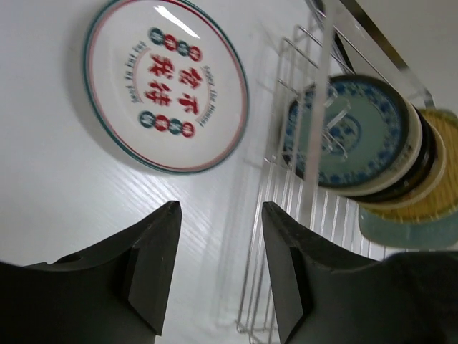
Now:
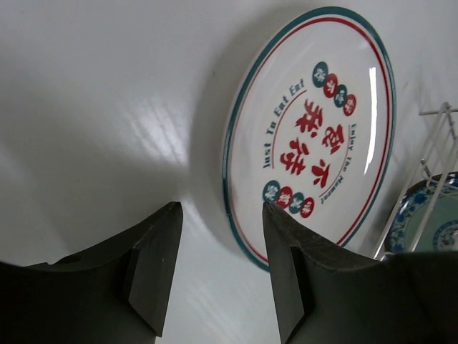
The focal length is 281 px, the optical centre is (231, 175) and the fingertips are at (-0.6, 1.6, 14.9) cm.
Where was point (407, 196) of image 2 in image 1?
[289, 114]
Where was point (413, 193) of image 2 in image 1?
[291, 110]
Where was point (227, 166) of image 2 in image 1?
[95, 102]
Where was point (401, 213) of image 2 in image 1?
[288, 127]
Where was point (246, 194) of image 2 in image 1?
[121, 120]
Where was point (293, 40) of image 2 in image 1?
[119, 16]
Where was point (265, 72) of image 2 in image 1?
[104, 38]
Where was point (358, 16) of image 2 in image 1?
out of view
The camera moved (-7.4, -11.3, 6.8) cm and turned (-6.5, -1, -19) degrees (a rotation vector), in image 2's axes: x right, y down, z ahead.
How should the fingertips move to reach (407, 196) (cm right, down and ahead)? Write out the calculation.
Match in image 1: (289, 114)
Lens distortion: small
With the camera's turn undone = (289, 114) rotated by (6.5, 1, 19) degrees = (318, 104)
Shift in y = 104 - 196 = -92 px
Pixels from centre = 104 - 175 = -71 px
Depth = (focal length · move down - pixels from centre · move ahead) / shift = (281 · (-11.3) - (-71) · 6.8) / (-92) = (-3175.3 - (-482.8)) / (-92) = -2692.5 / (-92) = 29.3 cm
Right of the camera ≈ 18.7 cm
Down from the camera ≈ 2.2 cm
From the fingertips = (right, down, depth) - fingertips = (18.7, 2.2, 29.3) - (-0.6, 1.6, 14.9) = (19.3, 0.6, 14.4) cm
Between the fingers? no
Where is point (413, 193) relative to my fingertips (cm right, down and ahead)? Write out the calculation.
Match in image 1: (291, 110)
Lens distortion: small
With the camera's turn undone = (291, 110) rotated by (6.5, 1, 19) degrees = (322, 101)
Shift in y = 101 - 193 = -92 px
Pixels from centre = 101 - 175 = -74 px
Depth = (focal length · move down - pixels from centre · move ahead) / shift = (281 · (-11.3) - (-74) · 6.8) / (-92) = (-3175.3 - (-503.2)) / (-92) = -2672.1 / (-92) = 29.0 cm
Right of the camera ≈ 19.0 cm
Down from the camera ≈ 1.9 cm
From the fingertips = (right, down, depth) - fingertips = (19.0, 1.9, 29.0) - (-0.6, 1.6, 14.9) = (19.6, 0.3, 14.1) cm
Between the fingers? no
